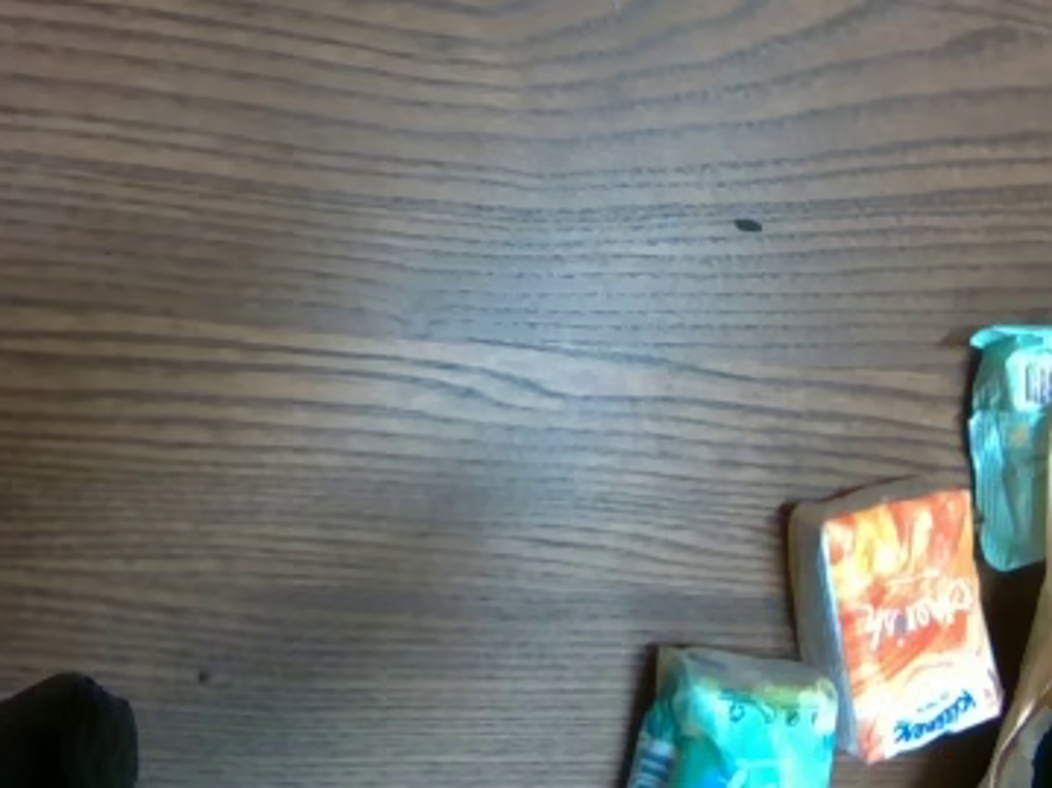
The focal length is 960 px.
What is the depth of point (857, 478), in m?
0.304
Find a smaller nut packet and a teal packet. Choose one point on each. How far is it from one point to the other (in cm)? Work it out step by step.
Smaller nut packet: pixel (883, 569), depth ≈ 27.7 cm
Teal packet: pixel (734, 757), depth ≈ 25.8 cm
Offset across the image ≈ 6.7 cm
Depth offset = 27.7 - 25.8 = 1.9 cm
Distance = sqrt(offset across the image^2 + depth offset^2) = sqrt(6.7^2 + 1.9^2) = 7.0 cm
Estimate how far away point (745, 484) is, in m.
0.295
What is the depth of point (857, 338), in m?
0.303
